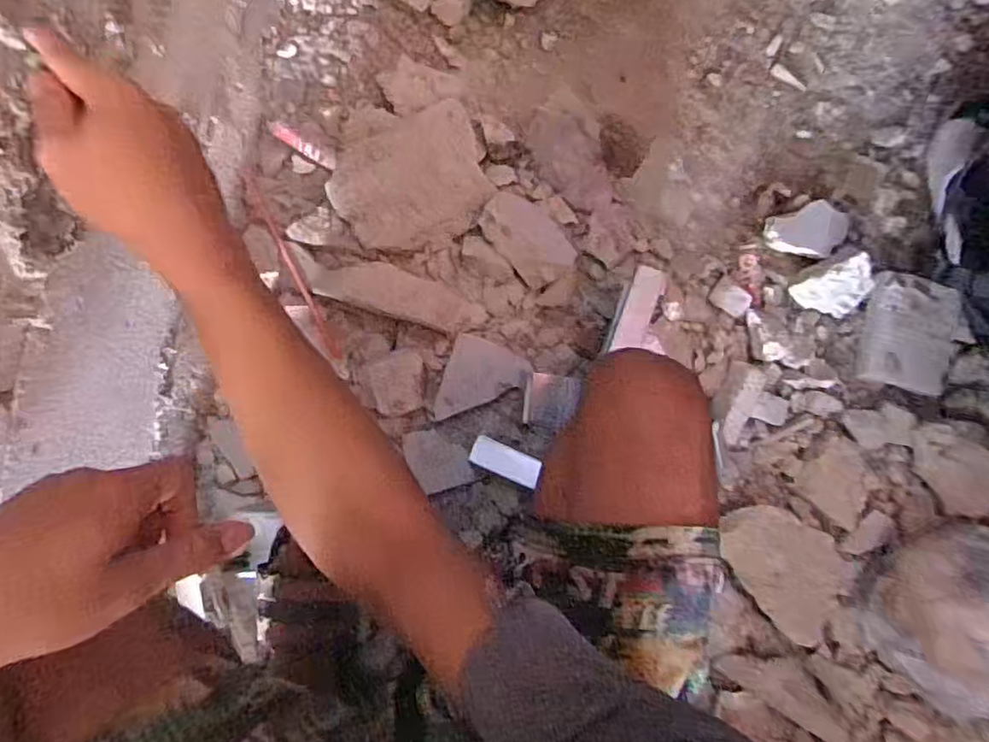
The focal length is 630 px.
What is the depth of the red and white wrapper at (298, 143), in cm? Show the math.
Endpoints: (267, 126), (335, 165)
True size ≈ 10.2 cm
Size in the image = √((335 - 267)² + (165 - 126)²) = 78 px
Depth = focal length · true size / size in the image = 630 · 10.2 / 78 = 82.4 cm
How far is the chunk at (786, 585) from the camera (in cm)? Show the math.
Endpoints: (720, 520), (823, 638)
True size ≈ 18.8 cm
Size in the image = √((823 - 720)² + (638 - 520)²) = 157 px
Depth = focal length · true size / size in the image = 630 · 18.8 / 157 = 75.4 cm
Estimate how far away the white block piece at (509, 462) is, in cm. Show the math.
Endpoints: (471, 446), (539, 476)
True size ≈ 8.4 cm
Size in the image = √((539 - 471)² + (476 - 446)²) = 74 px
Depth = focal length · true size / size in the image = 630 · 8.4 / 74 = 71.5 cm
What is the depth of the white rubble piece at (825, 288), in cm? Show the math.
Endpoints: (789, 297), (870, 257)
True size ≈ 11.6 cm
Size in the image = √((870 - 789)² + (297 - 257)²) = 90 px
Depth = focal length · true size / size in the image = 630 · 11.6 / 90 = 81.2 cm
